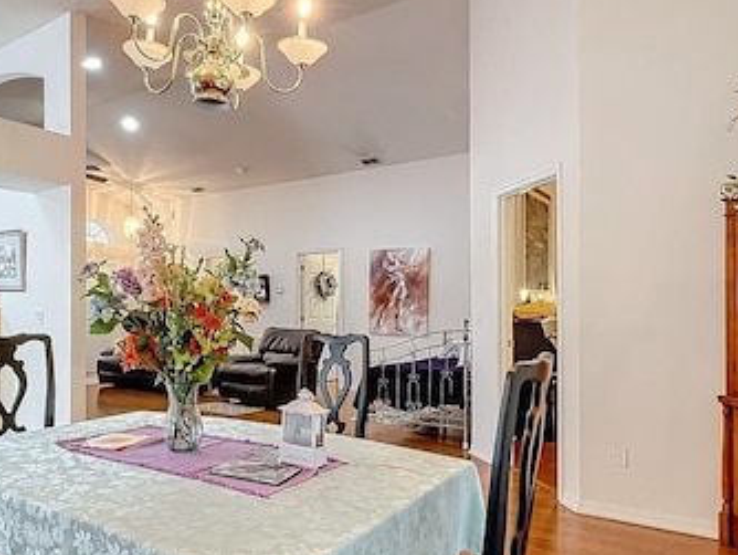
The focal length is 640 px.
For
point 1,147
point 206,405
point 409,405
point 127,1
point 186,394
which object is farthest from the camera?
point 206,405

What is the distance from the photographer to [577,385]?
399 centimetres

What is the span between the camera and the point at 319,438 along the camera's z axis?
6.11 ft

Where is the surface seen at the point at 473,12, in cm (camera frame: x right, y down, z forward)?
(77, -203, 510)

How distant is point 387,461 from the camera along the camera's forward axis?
1948mm

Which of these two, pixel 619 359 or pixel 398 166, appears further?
pixel 398 166

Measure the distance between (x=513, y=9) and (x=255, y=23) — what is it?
233 centimetres

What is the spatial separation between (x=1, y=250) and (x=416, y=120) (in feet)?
15.5

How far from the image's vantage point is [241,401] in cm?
757

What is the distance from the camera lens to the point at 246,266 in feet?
6.41

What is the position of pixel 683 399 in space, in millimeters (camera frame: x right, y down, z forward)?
(1706, 678, 3704)

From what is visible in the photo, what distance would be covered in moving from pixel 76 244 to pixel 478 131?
10.9 feet

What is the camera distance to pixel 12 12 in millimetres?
4797

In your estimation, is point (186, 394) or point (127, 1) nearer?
point (186, 394)

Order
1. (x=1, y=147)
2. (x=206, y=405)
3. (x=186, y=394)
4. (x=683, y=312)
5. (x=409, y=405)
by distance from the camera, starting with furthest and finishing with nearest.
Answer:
(x=206, y=405)
(x=409, y=405)
(x=1, y=147)
(x=683, y=312)
(x=186, y=394)

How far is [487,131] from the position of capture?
498cm

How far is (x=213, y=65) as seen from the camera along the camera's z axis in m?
2.62

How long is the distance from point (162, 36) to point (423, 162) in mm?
3851

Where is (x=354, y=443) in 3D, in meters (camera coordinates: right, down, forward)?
(-0.06, 0.56, 2.15)

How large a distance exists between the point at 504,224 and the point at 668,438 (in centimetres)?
182

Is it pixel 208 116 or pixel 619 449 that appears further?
pixel 208 116

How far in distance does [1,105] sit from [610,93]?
6541 mm

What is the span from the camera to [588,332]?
3964 mm
